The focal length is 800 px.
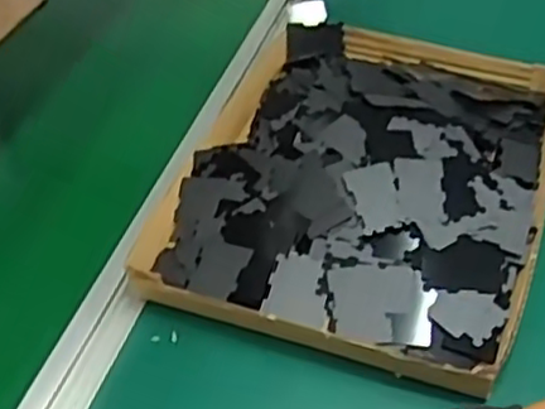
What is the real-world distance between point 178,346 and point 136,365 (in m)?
0.029

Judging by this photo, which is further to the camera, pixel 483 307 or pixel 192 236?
pixel 192 236

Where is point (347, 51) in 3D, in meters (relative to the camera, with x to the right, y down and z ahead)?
(0.070, -0.139, 0.745)

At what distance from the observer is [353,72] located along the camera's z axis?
2.178 feet

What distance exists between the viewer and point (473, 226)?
1.762ft

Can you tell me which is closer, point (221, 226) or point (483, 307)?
point (483, 307)

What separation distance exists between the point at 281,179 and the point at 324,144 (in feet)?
0.139

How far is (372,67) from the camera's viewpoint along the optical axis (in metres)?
0.683

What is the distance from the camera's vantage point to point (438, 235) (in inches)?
21.09

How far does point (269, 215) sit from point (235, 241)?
0.102ft

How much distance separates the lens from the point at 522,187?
579 millimetres

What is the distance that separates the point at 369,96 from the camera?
2.076ft

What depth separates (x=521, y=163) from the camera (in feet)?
2.018

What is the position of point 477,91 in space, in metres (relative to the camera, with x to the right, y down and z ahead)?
(0.188, -0.102, 0.730)

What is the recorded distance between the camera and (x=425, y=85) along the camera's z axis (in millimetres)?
677

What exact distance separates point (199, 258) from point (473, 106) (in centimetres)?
26.2

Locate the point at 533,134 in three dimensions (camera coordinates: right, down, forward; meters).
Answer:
(0.215, -0.057, 0.654)

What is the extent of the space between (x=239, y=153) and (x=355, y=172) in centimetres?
9.0

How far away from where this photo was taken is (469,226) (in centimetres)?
53.6

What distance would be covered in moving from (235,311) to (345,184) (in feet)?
0.413
